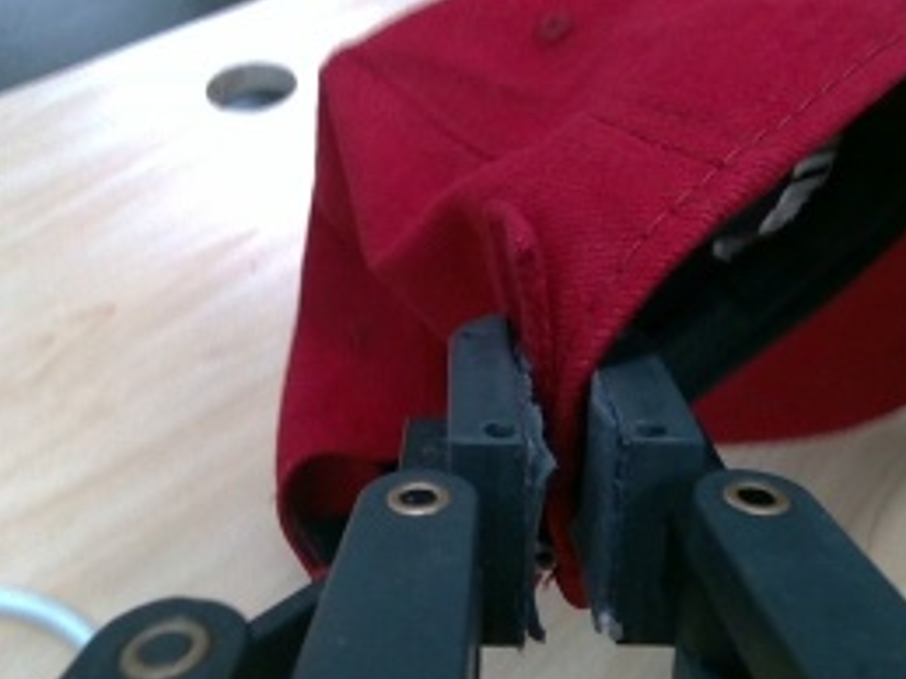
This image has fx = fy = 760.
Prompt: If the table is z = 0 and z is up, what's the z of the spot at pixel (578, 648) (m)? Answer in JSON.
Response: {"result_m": 0.000}

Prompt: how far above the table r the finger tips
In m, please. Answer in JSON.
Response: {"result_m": 0.141}

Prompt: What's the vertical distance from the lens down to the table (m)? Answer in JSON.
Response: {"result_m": 0.231}

